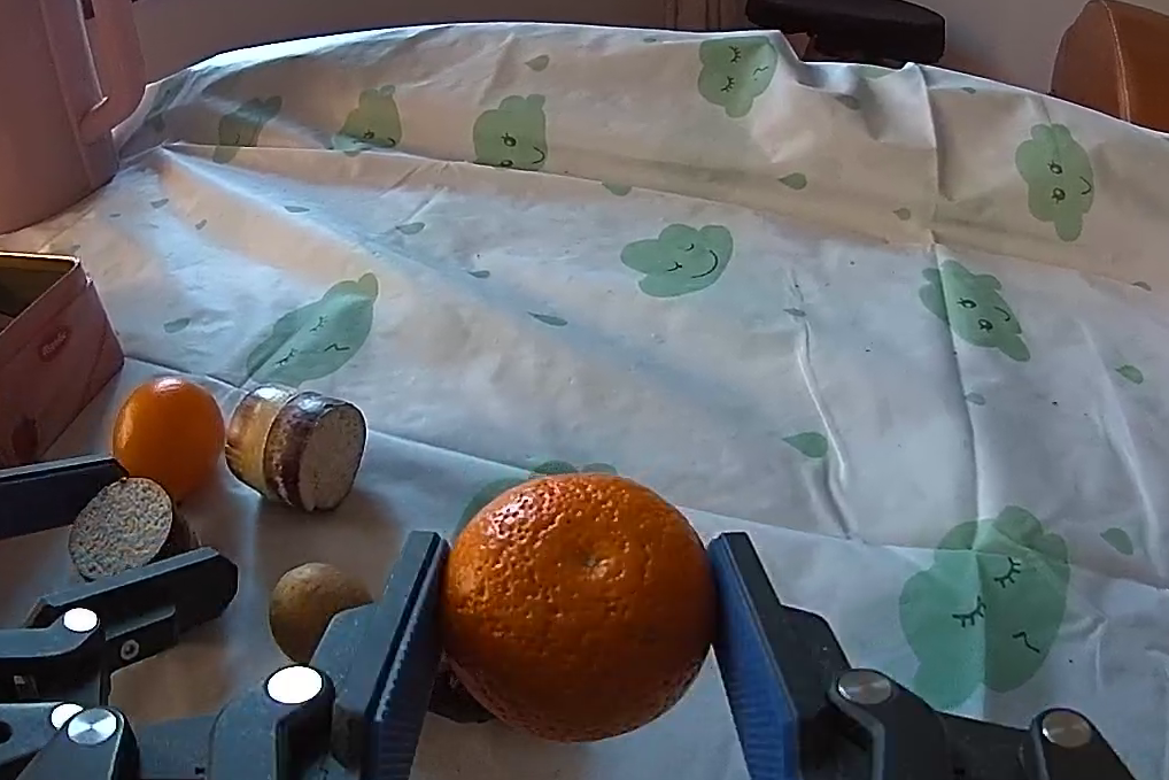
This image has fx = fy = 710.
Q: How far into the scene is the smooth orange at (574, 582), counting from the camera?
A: About 9.8 cm.
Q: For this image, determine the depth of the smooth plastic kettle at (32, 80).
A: About 34.1 cm.
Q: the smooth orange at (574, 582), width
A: About 4.1 cm.
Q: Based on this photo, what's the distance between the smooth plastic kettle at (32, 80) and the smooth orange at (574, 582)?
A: About 49.0 cm.
